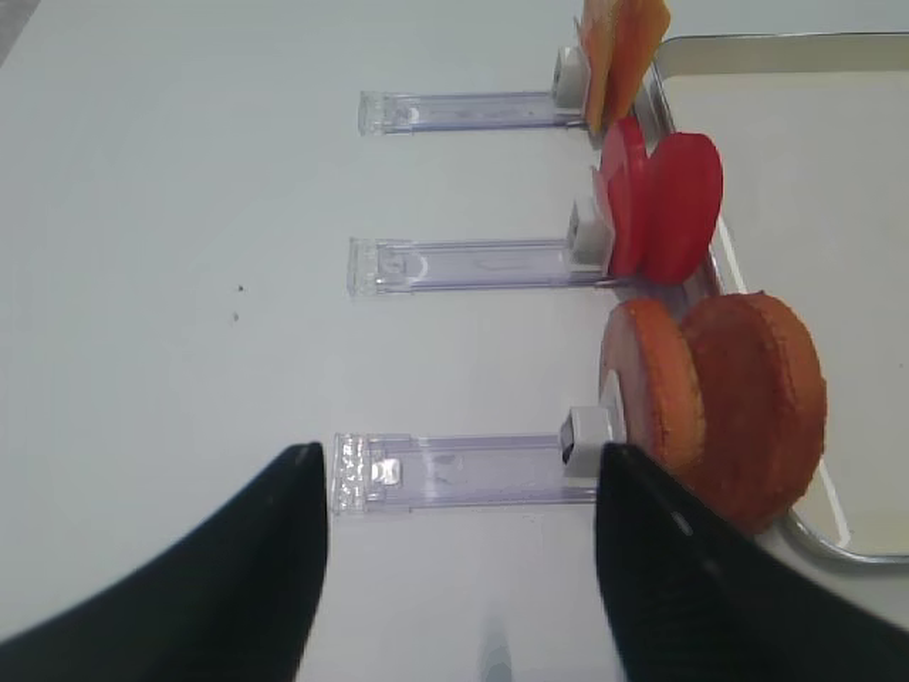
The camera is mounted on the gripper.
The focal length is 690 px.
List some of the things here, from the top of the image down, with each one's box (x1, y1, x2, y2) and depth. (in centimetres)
beige metal-rimmed tray: [635, 34, 909, 565]; 46.2 cm
clear plastic rail: [359, 91, 584, 135]; 48.7 cm
red toy slice: [595, 117, 648, 277]; 35.8 cm
red toy slice: [642, 132, 723, 284]; 34.0 cm
clear plastic rail: [348, 239, 629, 296]; 40.5 cm
brown round toy slice: [680, 294, 827, 533]; 26.2 cm
brown round toy slice: [599, 298, 706, 473]; 25.3 cm
clear plastic rail: [331, 435, 597, 514]; 33.1 cm

